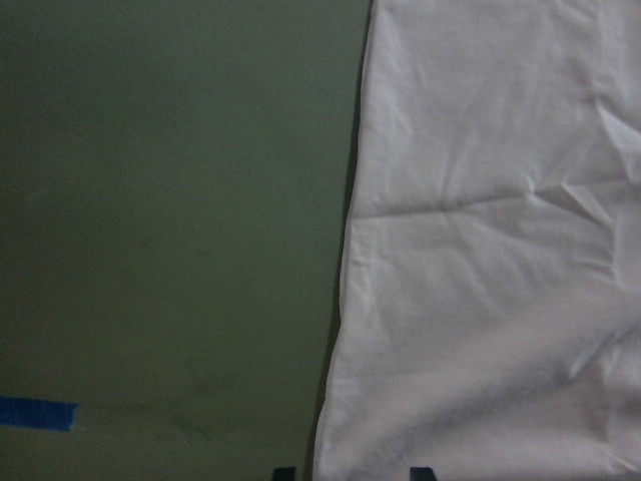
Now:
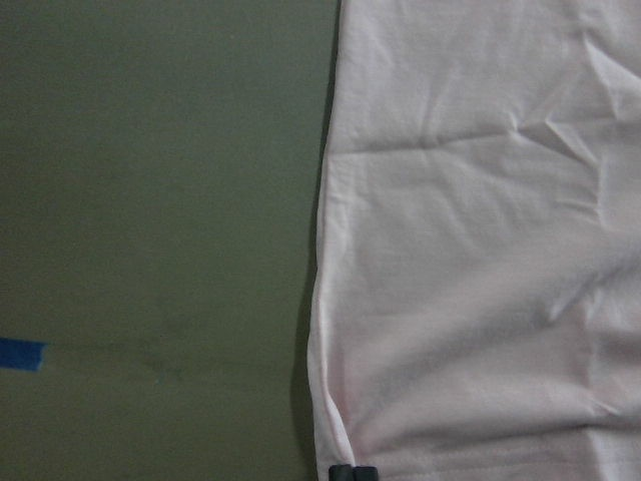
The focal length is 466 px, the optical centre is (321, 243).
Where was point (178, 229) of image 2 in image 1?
[206, 292]
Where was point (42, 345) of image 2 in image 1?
[74, 406]
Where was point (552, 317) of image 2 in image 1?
[571, 374]
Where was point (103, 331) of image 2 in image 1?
[133, 392]
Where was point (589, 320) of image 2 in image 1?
[607, 377]
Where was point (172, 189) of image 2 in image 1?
[201, 254]
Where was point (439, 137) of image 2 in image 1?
[458, 201]
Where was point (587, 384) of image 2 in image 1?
[606, 440]
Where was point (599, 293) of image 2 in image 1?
[616, 350]
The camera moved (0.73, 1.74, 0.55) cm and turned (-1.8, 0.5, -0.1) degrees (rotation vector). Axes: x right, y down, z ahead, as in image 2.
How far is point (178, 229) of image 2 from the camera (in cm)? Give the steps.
In image 1: (206, 292)
Lens distortion: small
Corrected for the turn = (206, 292) rotated by (1.8, -0.5, 0.1) degrees = (202, 277)
Parallax in y = 277 - 229 = 48 px
Pixels from centre = 277 - 243 = 34 px
Depth = (focal length * move down - pixels from centre * move ahead) / parallax = (466 * 1.74 - 34 * 0.55) / 48 = (810.84 - 18.7) / 48 = 792.14 / 48 = 16.5 cm
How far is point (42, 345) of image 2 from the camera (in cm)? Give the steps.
In image 1: (74, 406)
Lens distortion: small
Corrected for the turn = (74, 406) rotated by (1.8, -0.5, 0.1) degrees = (71, 390)
Parallax in y = 390 - 345 = 45 px
Pixels from centre = 390 - 243 = 147 px
Depth = (focal length * move down - pixels from centre * move ahead) / parallax = (466 * 1.74 - 147 * 0.55) / 45 = (810.84 - 80.85) / 45 = 729.99 / 45 = 16.2 cm
